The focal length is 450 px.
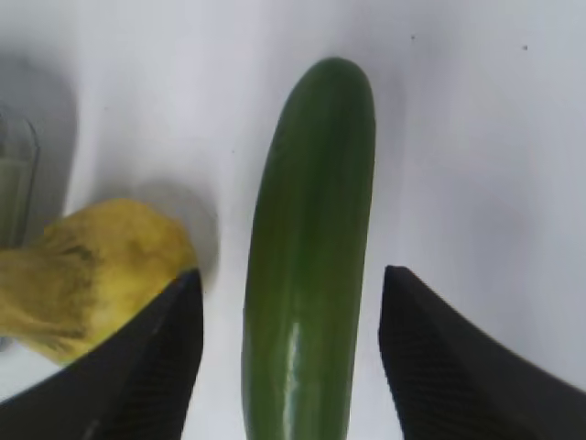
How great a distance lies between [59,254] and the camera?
15.4cm

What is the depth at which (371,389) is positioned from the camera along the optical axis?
0.674ft

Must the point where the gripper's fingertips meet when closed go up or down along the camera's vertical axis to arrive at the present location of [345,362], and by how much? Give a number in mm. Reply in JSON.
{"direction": "down", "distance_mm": 37}

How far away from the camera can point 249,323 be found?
0.589 ft

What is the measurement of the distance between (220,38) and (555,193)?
168 mm

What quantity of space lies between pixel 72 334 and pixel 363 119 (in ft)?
0.436

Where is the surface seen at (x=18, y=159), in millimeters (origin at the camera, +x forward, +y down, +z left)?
(194, -19, 118)

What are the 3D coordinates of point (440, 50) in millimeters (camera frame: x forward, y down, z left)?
(205, -69, -66)

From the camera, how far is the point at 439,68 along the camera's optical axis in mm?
204

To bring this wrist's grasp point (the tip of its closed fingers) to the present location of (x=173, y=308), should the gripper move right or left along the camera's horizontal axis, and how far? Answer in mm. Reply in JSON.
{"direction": "left", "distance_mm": 24}

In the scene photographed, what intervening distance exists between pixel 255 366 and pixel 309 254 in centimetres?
4.9

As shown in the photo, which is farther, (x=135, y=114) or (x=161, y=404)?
(x=135, y=114)

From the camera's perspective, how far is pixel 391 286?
0.106 metres

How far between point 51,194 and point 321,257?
0.473 feet

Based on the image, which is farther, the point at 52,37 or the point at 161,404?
the point at 52,37

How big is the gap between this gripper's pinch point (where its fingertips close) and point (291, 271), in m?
0.049

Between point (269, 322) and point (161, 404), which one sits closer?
point (161, 404)

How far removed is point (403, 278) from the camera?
0.108 metres

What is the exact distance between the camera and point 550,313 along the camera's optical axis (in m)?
0.197

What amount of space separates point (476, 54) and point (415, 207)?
7.4 centimetres

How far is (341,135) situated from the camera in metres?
0.176

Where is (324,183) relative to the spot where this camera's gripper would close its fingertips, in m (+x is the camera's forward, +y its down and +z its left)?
(0.052, -0.033, -0.013)

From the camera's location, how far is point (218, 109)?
0.709 feet

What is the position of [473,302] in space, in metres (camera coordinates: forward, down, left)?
(0.200, 0.044, -0.079)
